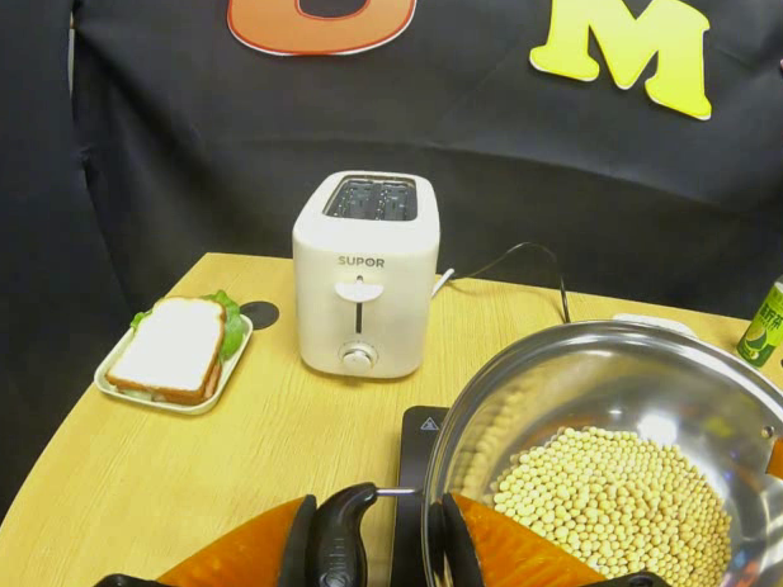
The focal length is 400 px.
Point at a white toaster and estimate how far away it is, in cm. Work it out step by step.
Location: (363, 273)
Edges: (295, 275), (439, 275)
Size in the image = 439 − 295 = 144 px
Actual size ≈ 11.2 cm
Distance = focal length × actual size ÷ size in the image = 400 × 11.2 ÷ 144 = 31.1 cm
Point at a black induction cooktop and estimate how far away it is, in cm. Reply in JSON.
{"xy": [414, 450], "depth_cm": 26.9}
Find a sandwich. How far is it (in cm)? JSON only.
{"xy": [173, 355], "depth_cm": 31.6}
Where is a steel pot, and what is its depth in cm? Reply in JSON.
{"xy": [699, 399], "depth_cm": 20.3}
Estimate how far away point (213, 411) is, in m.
0.313
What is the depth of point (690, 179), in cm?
49.9
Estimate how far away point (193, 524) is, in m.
0.225
